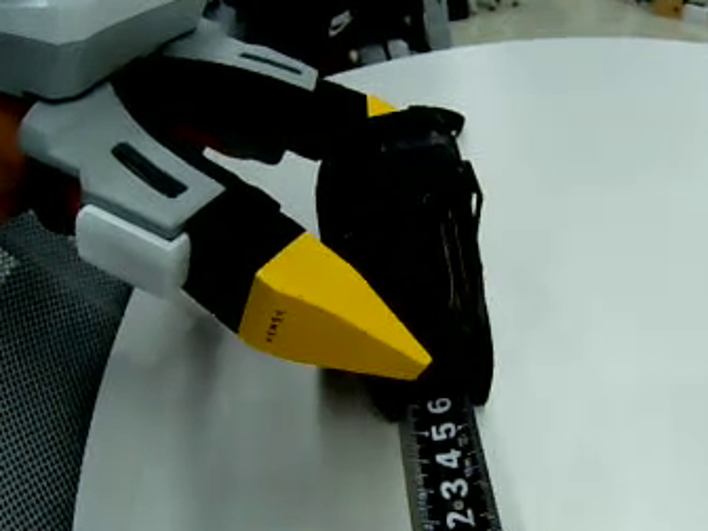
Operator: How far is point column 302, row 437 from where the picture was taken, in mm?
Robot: 163 mm
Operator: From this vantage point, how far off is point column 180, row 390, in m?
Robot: 0.200 m
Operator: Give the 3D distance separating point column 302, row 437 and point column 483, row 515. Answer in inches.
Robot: 3.2 in
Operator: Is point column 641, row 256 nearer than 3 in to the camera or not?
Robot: no
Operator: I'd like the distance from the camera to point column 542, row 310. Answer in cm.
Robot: 16.9 cm
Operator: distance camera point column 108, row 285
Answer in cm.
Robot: 29.7 cm
